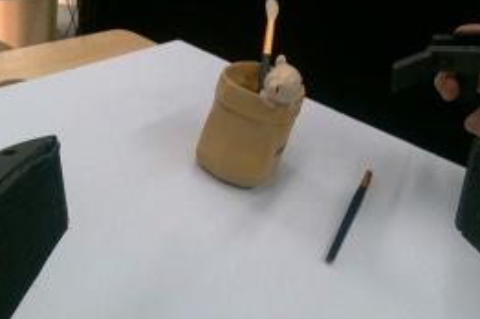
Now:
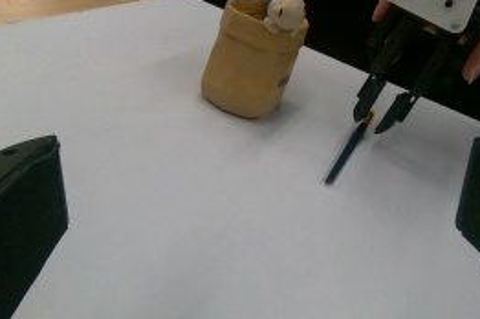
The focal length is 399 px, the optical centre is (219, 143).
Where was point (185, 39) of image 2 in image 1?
[180, 95]
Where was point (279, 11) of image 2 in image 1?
[275, 88]
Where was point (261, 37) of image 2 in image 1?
[257, 110]
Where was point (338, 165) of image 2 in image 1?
[338, 239]
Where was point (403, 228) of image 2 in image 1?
[408, 312]
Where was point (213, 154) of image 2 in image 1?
[209, 235]
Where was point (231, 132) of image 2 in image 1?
[228, 206]
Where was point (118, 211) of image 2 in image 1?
[110, 315]
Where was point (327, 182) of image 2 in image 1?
[327, 261]
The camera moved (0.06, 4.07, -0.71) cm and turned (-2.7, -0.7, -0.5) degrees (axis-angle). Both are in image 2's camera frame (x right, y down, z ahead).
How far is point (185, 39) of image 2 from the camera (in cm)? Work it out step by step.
Same point in image 1: (180, 95)
Lens distortion: small
Without the rotation = (180, 95) rotated by (2.7, 0.7, 0.5) degrees = (185, 76)
Parallax in y = 76 − 39 = 37 px
Pixels from centre = 76 − 143 = -67 px
Depth = (focal length × move down − pixels from centre × move ahead) / parallax = (399 × 4.07 − (-67) × (-0.71)) / 37 = (1623.93 − 47.57) / 37 = 1576.36 / 37 = 42.6 cm
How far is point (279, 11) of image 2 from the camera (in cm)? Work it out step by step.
Same point in image 1: (275, 88)
Lens distortion: small
Without the rotation = (275, 88) rotated by (2.7, 0.7, 0.5) degrees = (281, 69)
Parallax in y = 69 − 11 = 58 px
Pixels from centre = 69 − 143 = -74 px
Depth = (focal length × move down − pixels from centre × move ahead) / parallax = (399 × 4.07 − (-74) × (-0.71)) / 58 = (1623.93 − 52.54) / 58 = 1571.39 / 58 = 27.1 cm
